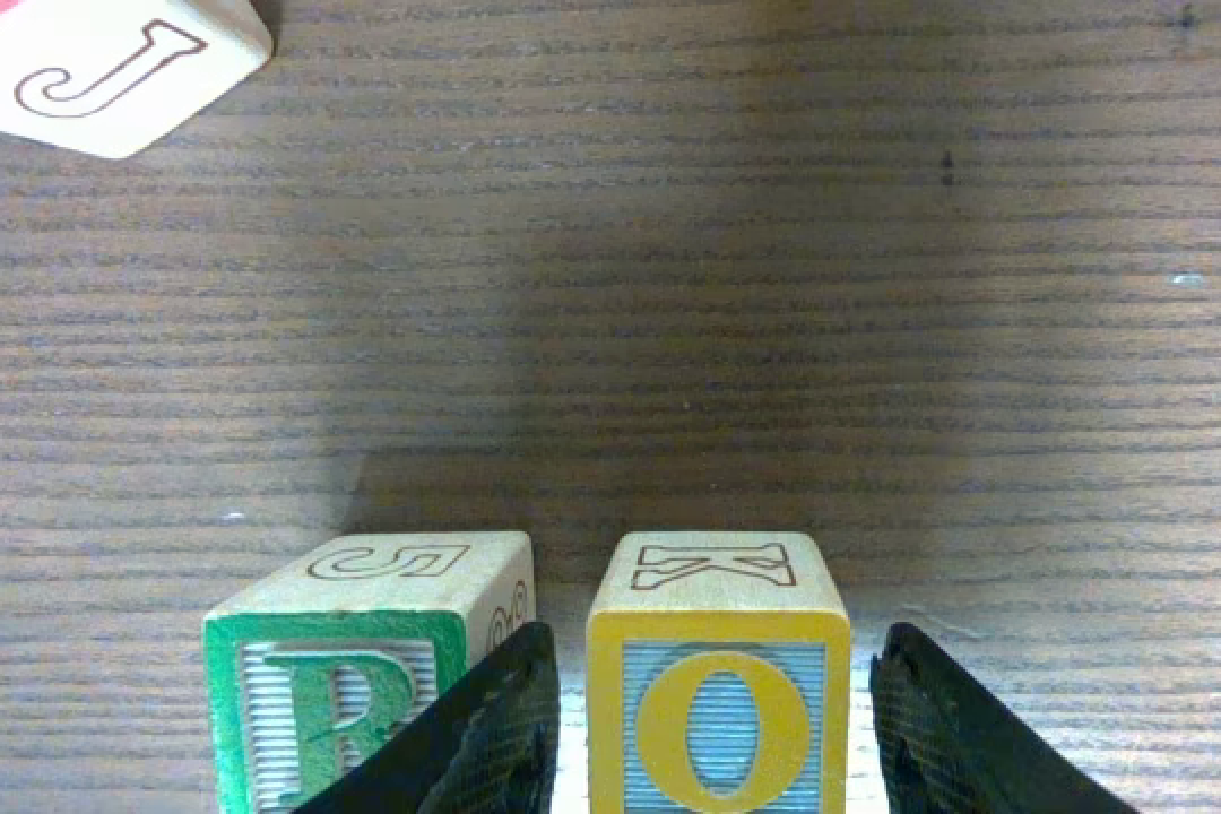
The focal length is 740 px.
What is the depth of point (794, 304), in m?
0.11
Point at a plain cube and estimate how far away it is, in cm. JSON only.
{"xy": [105, 68], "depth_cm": 8.7}
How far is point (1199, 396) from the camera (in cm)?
10.7
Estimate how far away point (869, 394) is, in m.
0.11
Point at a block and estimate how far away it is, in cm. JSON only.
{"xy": [717, 636], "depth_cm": 8.1}
